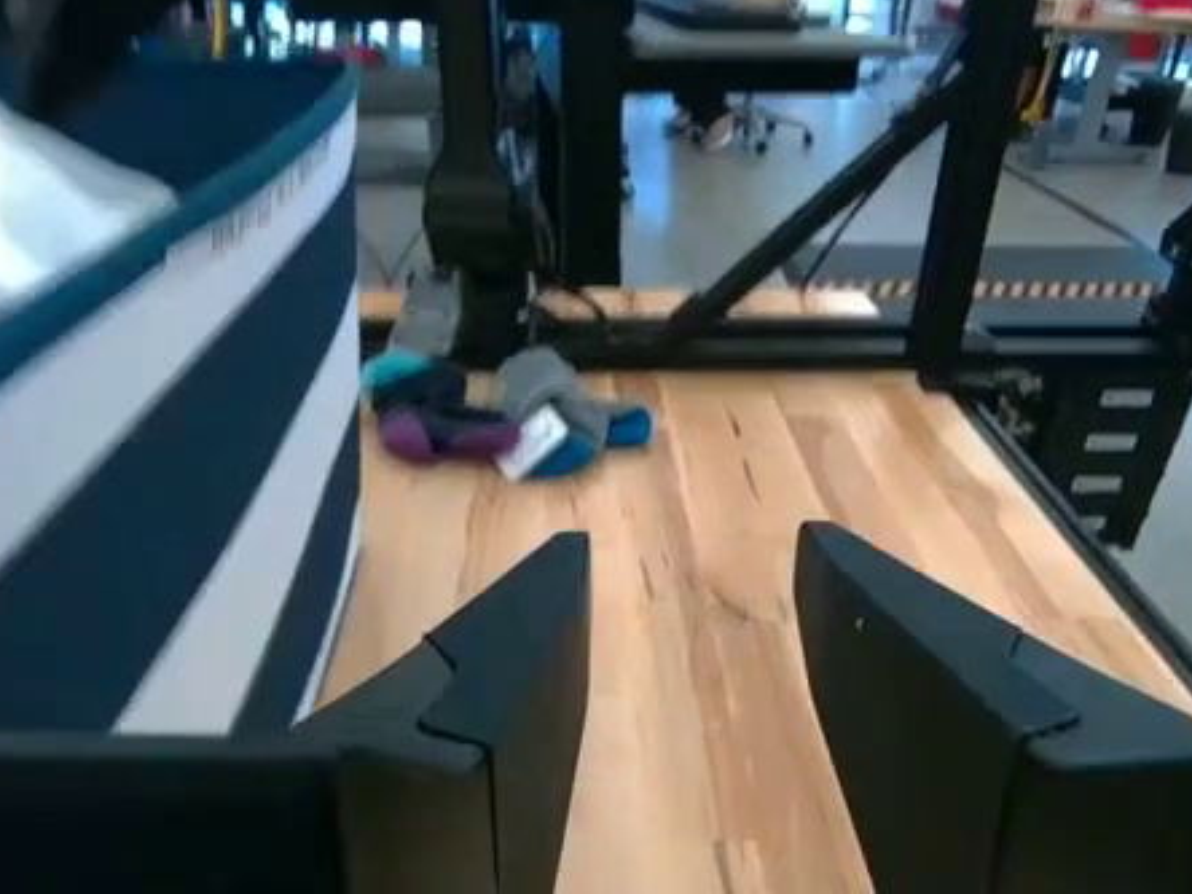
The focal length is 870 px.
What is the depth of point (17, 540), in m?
0.15
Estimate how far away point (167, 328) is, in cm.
20.3
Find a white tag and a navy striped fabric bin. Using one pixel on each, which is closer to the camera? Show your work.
White tag: at (546, 428), depth ≈ 57.8 cm
Navy striped fabric bin: at (57, 540), depth ≈ 16.3 cm
Compare the depths: 16.3 < 57.8
Closer to the camera: navy striped fabric bin
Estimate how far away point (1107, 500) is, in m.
0.78
